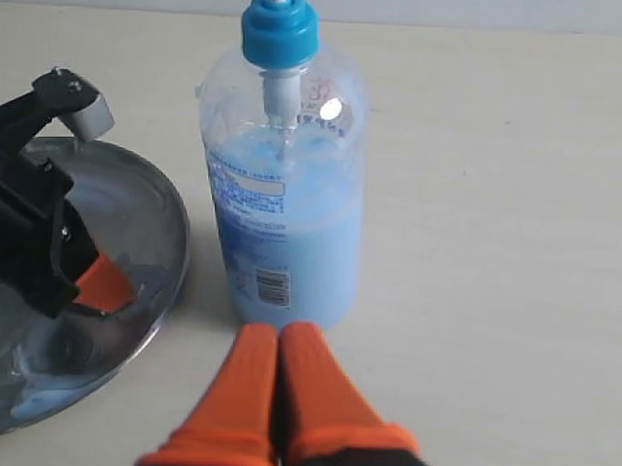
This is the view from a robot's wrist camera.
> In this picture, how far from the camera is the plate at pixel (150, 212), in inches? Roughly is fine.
19 in
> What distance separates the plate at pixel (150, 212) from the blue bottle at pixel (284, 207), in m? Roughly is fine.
0.20 m
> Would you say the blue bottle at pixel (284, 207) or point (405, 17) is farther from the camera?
Point (405, 17)
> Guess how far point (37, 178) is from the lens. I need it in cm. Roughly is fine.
35 cm
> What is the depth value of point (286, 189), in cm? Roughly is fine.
31 cm
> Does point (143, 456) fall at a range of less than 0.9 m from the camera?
Yes
